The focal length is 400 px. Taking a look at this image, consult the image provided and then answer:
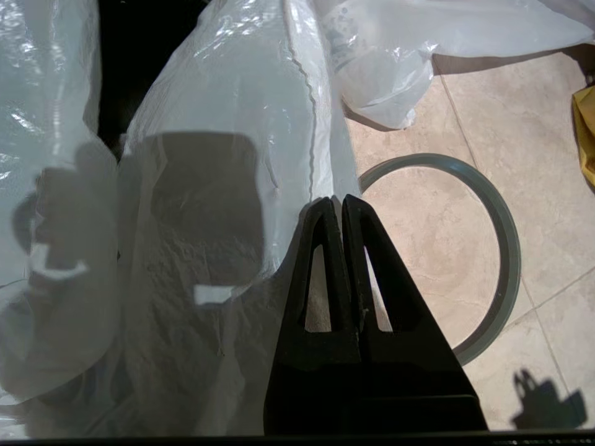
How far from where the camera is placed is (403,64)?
0.395 meters

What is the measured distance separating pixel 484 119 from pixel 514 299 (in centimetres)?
23.1

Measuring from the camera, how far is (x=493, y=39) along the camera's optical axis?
0.439 meters

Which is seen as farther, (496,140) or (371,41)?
(496,140)

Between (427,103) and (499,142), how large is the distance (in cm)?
11.1

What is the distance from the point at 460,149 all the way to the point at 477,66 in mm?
108

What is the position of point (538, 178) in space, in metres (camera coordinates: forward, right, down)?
(0.520, 0.315, -0.058)

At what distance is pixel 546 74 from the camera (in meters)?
0.527

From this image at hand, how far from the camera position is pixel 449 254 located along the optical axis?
0.480m

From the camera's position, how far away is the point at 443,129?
0.482 meters

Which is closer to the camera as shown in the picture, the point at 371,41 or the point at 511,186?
the point at 371,41

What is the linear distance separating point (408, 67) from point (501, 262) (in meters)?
0.271

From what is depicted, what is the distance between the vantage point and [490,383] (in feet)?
1.623

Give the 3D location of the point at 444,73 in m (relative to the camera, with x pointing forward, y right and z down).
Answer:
(0.483, 0.176, -0.180)

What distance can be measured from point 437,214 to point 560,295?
0.220 meters

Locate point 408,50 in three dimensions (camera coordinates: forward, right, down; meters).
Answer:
(0.397, 0.110, -0.170)

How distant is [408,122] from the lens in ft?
1.481

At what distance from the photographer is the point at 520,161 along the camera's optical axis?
513 millimetres

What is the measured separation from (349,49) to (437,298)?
296 millimetres

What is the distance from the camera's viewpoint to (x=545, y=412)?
1.687 feet

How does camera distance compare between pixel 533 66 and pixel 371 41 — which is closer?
pixel 371 41
